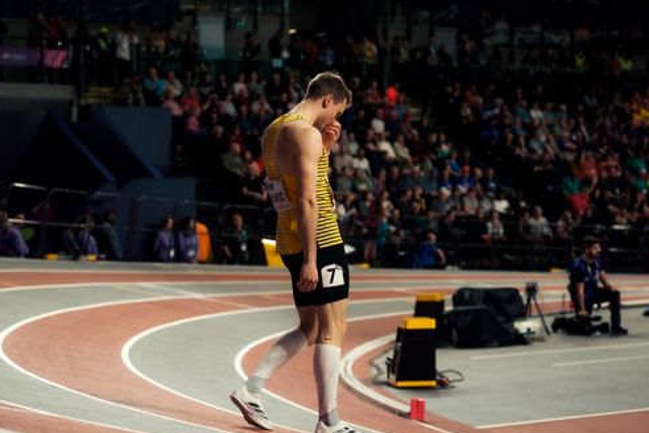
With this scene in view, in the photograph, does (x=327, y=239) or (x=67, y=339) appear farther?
(x=67, y=339)

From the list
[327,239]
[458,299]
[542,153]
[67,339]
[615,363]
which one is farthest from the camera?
[542,153]

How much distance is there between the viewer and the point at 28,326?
1139cm

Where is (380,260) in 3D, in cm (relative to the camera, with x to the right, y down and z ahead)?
(105, 83, 2485)

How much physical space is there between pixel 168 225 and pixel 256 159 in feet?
11.7

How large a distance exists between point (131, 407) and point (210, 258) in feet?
50.7

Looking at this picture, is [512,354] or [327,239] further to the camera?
[512,354]

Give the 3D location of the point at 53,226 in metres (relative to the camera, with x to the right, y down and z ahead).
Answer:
(-4.24, 0.15, 20.72)

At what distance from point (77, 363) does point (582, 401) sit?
4.54m

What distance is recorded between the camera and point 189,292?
1667 centimetres

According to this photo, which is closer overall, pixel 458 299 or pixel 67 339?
pixel 67 339

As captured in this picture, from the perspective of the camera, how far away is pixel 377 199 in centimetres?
2500

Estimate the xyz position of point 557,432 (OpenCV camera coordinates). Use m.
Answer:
(1.78, 1.65, 10.13)

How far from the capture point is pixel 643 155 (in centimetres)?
3178

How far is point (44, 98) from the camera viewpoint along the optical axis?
2482 centimetres

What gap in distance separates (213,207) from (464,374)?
1102 centimetres

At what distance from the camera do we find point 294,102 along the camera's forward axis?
26478mm

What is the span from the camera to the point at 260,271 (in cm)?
2126

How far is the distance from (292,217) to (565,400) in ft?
17.5

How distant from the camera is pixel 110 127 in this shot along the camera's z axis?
75.6ft

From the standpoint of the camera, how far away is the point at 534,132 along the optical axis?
1216 inches

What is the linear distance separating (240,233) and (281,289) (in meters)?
4.32

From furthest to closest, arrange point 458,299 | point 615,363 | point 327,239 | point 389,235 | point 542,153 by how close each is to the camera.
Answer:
point 542,153 > point 389,235 > point 458,299 > point 615,363 > point 327,239
